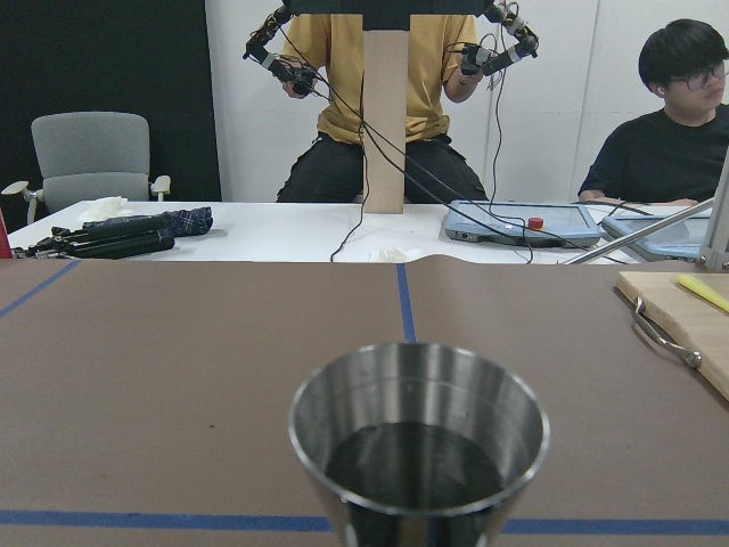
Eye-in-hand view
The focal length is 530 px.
Prompt: At what distance from the camera does the surface at (638, 328) appear? Give it in meters. No need to be exact. Answer in JSON.
Response: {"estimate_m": 0.5}

Prompt: Could you estimate how much farther the surface at (93, 204) is from the camera than the surface at (270, 267)? Give it in meters. No need to be exact. Answer in JSON.
Response: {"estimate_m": 0.6}

Prompt: Is the camera more than 0.15 m away from the surface at (195, 523)? Answer in JSON.
Response: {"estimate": true}

Prompt: farther from camera: the surface at (614, 135) or the surface at (597, 75)? Answer in JSON.
Response: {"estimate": "surface at (597, 75)"}

Prompt: Does the surface at (490, 117) lie beyond 1 m of the camera? Answer in JSON.
Response: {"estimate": true}

Prompt: how far between the surface at (195, 523) and the surface at (638, 328)
Give it in meters. No need to be exact. Answer in JSON.
Response: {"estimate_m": 0.4}

Prompt: Tell me how far it is between the surface at (270, 267) and the surface at (614, 135). Give it in meters. No need to be exact. Answer in JSON.
Response: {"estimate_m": 1.4}

Prompt: Not the pixel distance, the real one: how far is the surface at (490, 117) from the surface at (597, 75)? Give it in meters. No need to be exact. Answer in JSON.
Response: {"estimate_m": 0.5}

